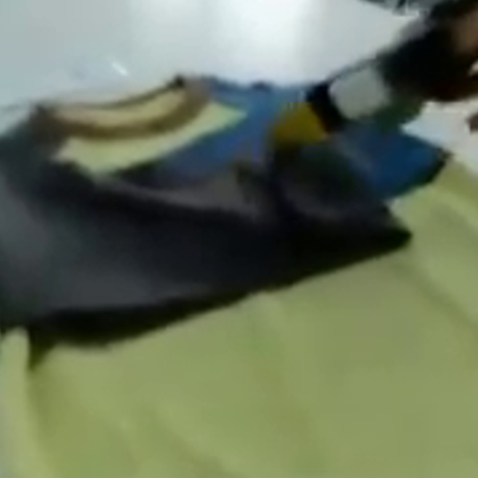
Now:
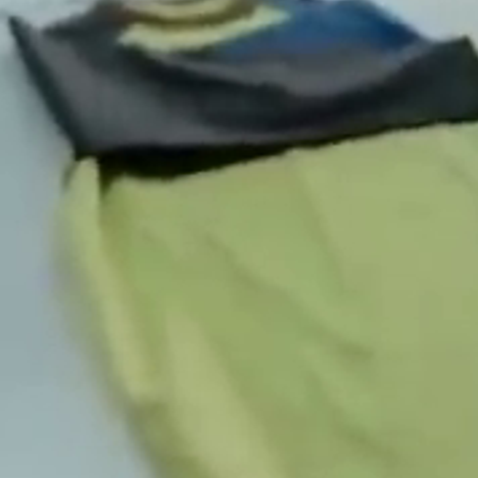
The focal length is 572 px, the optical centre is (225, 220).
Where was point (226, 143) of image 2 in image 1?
[170, 299]
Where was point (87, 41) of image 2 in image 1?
[18, 163]
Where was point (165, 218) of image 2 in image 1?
[106, 395]
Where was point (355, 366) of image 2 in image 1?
out of view
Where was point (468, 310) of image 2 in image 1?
[458, 473]
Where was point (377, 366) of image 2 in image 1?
out of view
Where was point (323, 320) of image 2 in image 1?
out of view
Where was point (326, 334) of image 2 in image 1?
out of view
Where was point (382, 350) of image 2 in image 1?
out of view
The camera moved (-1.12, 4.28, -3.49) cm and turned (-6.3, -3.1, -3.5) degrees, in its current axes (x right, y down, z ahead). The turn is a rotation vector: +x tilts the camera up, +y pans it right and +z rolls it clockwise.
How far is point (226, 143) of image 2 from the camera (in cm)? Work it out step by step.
Match in image 1: (170, 299)
Lens distortion: small
With the camera's turn undone = (170, 299) rotated by (6.3, 3.1, 3.5) degrees = (199, 233)
Disparity in y = 233 - 143 = 90 px
Pixels from centre = 233 - 220 = 13 px
Depth = (focal length * move down - pixels from centre * move ahead) / disparity = (572 * 4.28 - 13 * (-3.49)) / 90 = (2448.16 - (-45.37)) / 90 = 2493.53 / 90 = 27.7 cm
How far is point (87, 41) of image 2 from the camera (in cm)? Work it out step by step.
Match in image 1: (18, 163)
Lens distortion: too large to triangulate
Estimated depth ≈ 36.5 cm
